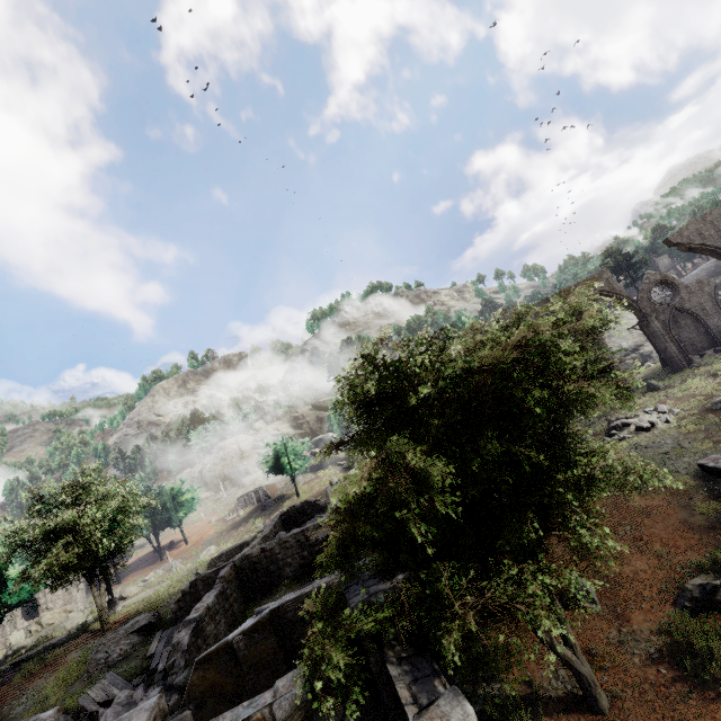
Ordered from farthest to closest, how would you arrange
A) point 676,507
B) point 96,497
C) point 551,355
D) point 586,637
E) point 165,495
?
point 165,495 > point 96,497 > point 676,507 > point 586,637 > point 551,355

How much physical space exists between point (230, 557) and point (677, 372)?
38425 mm

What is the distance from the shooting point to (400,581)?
679cm

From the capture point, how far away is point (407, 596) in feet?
21.3

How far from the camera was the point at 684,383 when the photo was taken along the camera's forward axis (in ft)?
78.2

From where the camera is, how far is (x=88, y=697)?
54.7 ft

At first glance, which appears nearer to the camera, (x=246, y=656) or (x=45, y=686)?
(x=246, y=656)

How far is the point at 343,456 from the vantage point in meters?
64.0

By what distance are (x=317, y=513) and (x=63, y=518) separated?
57.4 ft

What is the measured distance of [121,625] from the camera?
896 inches

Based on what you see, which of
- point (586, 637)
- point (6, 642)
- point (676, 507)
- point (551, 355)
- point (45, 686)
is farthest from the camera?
point (6, 642)

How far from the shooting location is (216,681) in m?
11.6

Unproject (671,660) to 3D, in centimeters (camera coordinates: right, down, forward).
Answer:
(769, 741, 890)

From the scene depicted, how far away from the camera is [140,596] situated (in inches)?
1257

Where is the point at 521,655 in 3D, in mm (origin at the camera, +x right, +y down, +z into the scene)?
(4784, 8778, 10742)

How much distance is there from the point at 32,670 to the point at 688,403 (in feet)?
140

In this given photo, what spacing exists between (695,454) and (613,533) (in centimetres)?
648

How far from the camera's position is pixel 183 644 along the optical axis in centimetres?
1489

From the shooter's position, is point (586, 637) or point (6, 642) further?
point (6, 642)

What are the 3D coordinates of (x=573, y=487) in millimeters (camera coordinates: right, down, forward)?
(4536, 2693, 7660)

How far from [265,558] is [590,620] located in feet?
55.2

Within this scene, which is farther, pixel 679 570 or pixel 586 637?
pixel 679 570

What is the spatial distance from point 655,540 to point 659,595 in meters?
2.65
